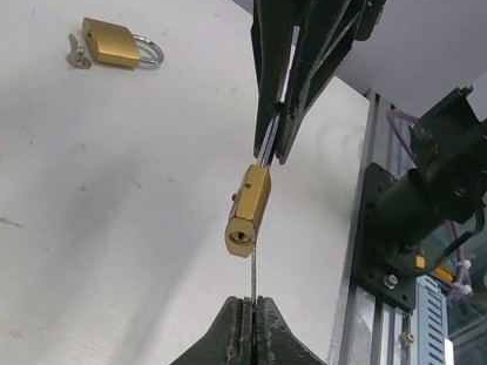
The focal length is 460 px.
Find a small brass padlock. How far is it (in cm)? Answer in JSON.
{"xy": [110, 42], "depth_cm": 39.9}
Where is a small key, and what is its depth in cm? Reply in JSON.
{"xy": [78, 60], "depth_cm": 38.7}
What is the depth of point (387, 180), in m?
0.54
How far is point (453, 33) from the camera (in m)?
0.62
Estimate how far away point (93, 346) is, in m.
0.26
